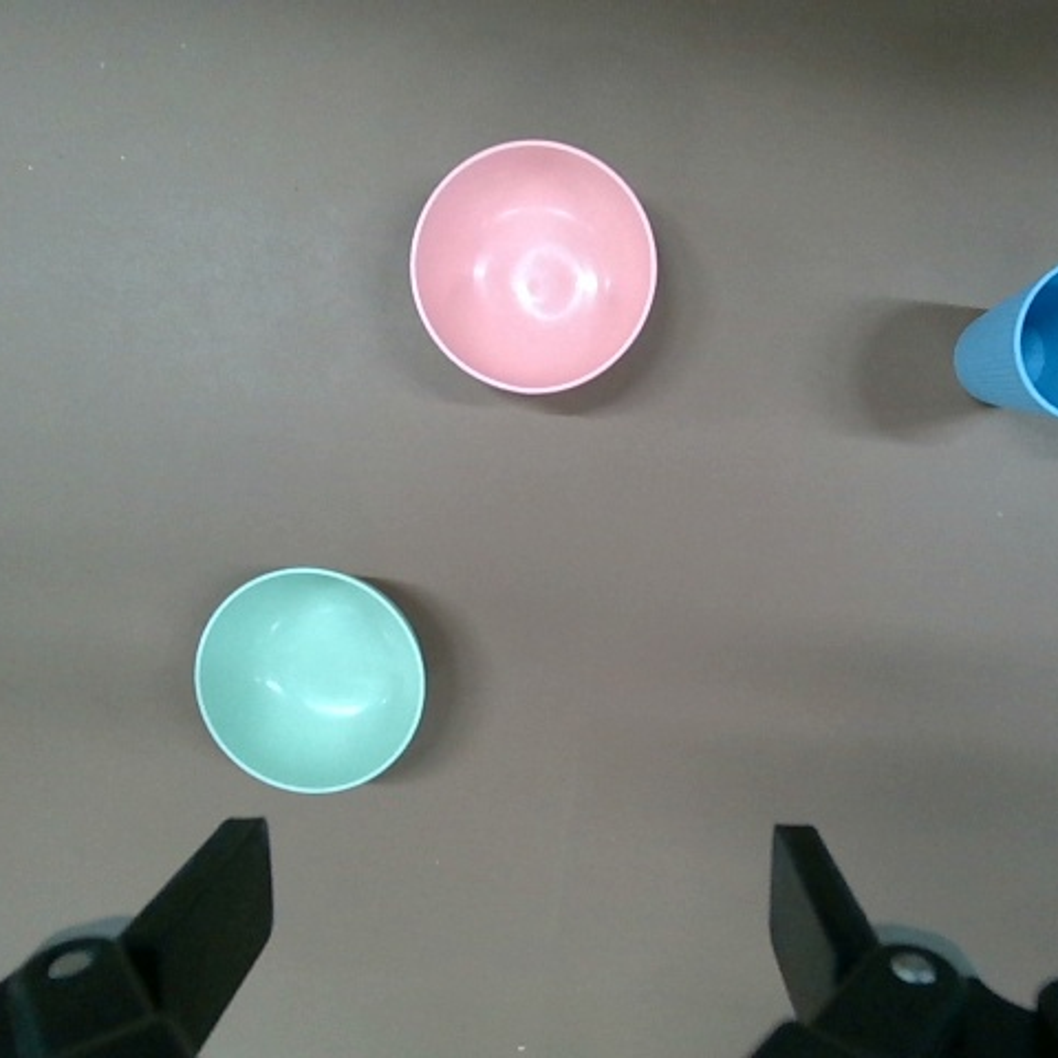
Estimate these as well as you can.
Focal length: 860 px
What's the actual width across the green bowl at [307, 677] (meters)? 0.135 m.
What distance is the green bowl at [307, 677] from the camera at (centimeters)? 54.7 cm.
